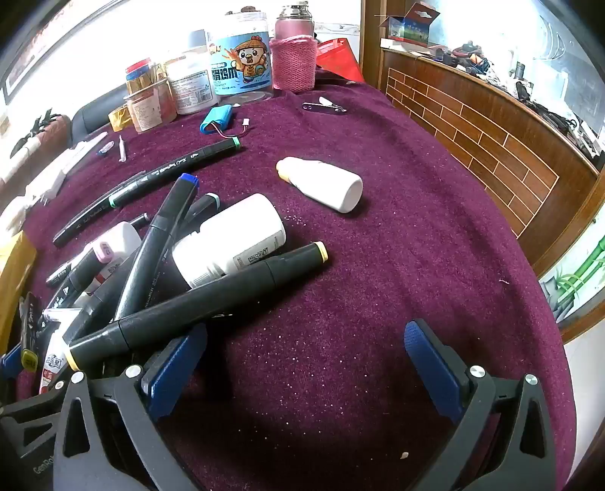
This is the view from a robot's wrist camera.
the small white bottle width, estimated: 2.7 centimeters
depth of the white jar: 11.2 centimeters
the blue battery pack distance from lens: 24.0 centimeters
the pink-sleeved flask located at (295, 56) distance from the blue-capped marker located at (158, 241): 36.2 centimeters
